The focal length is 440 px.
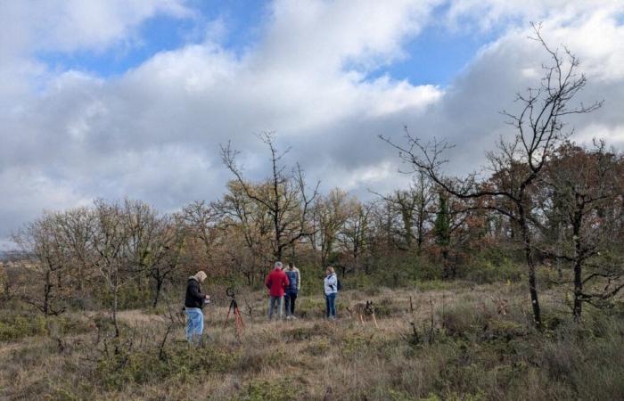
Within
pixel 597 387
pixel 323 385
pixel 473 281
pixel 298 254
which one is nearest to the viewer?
pixel 597 387

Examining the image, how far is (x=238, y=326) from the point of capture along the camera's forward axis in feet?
34.6

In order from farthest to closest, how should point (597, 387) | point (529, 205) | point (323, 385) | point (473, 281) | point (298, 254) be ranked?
point (298, 254) → point (473, 281) → point (529, 205) → point (323, 385) → point (597, 387)

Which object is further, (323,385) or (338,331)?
(338,331)

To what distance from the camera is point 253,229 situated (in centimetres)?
3394

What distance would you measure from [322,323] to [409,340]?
12.3ft

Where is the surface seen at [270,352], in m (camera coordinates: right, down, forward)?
(-0.71, 2.61, 7.54)

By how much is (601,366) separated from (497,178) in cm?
508

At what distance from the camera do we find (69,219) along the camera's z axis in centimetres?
3023

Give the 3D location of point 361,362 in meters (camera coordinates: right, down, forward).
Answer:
(0.74, 2.41, 6.54)

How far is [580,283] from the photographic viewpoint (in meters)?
6.53

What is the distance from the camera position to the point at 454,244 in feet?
88.5

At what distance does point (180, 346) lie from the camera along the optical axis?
765 cm

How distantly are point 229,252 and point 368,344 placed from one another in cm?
2118

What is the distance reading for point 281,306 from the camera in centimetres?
1263

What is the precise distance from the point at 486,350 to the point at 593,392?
1.93 m

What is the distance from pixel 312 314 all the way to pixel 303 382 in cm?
755

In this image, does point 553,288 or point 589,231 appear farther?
point 553,288

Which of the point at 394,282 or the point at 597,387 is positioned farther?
the point at 394,282

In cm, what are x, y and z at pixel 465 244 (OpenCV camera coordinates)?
(945, 271, 2702)

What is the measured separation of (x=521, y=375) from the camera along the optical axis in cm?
498

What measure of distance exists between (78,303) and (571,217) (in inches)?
832

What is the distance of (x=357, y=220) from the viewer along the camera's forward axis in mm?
40469
